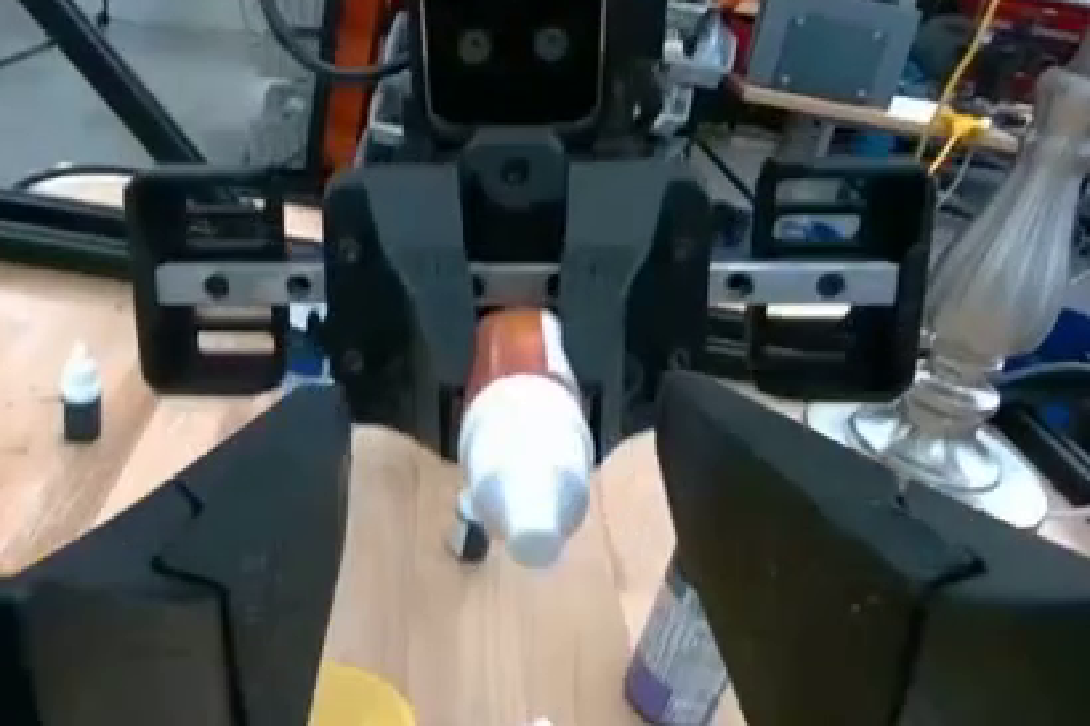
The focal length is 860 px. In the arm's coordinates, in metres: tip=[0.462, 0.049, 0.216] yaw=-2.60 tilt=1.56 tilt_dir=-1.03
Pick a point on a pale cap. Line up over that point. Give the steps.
Pale cap: pixel (522, 487)
Spot straight below the gripper: (506, 406)
Gap right in the picture ≈ 0.002 m
Gap up in the picture ≈ -0.013 m
Picture right, in the arm's axes = (cos(yaw), sin(yaw)) = (cos(-2.60), sin(-2.60)) = (-0.857, -0.516)
Picture up, in the arm's axes = (-sin(yaw), cos(yaw)) = (0.516, -0.857)
Move = gap right * picture right + gap up * picture up = 0.002 * (-0.857, -0.516) + (-0.013) * (0.516, -0.857) = (-0.008, 0.010) m
Target = tip + move = (0.462, 0.049) + (-0.008, 0.010) = (0.454, 0.059) m
Distance to move = sqrt((-0.008)^2 + 0.010^2) = 0.013 m
Lined up before the move (within 0.02 m)? 0.013 < 0.02, so yes
